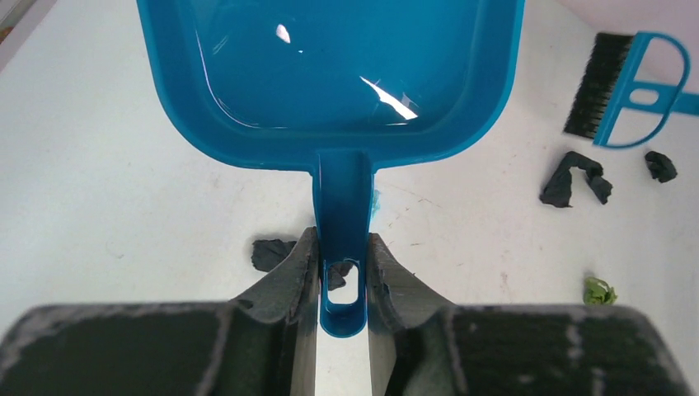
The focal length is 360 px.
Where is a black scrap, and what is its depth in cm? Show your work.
Pixel: (663, 172)
Edge pixels: (652, 151), (668, 181)
Span in pixels = sqrt((668 - 652)^2 + (181 - 151)^2) = 34 px
True span ≈ 5.0 cm
Distance = focal length * true span / span in pixels = 360 * 5.0 / 34 = 52.9 cm
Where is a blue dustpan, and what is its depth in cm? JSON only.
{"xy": [338, 90], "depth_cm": 13.6}
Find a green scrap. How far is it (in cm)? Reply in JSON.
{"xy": [595, 284], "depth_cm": 44.5}
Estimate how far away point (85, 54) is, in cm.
28.7
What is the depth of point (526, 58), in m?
0.484
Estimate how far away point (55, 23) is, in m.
0.284
